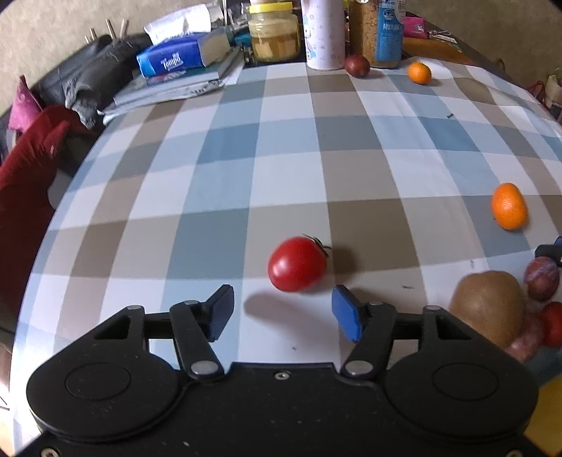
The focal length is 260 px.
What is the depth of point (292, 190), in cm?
22.4
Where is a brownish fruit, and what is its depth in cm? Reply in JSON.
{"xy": [487, 300], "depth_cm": 10.9}
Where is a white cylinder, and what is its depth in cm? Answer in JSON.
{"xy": [322, 16], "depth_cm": 28.7}
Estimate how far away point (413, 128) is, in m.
0.26
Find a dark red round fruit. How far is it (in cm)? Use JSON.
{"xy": [358, 65], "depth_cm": 31.8}
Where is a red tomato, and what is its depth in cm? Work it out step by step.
Location: (297, 264)
Edge pixels: (268, 264), (326, 264)
Size in pixels = 326 - 268 = 58 px
Real size ≈ 3.6 cm
Distance from the camera = focal length × real size / size in pixels = 260 × 3.6 / 58 = 16.1 cm
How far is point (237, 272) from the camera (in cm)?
18.7
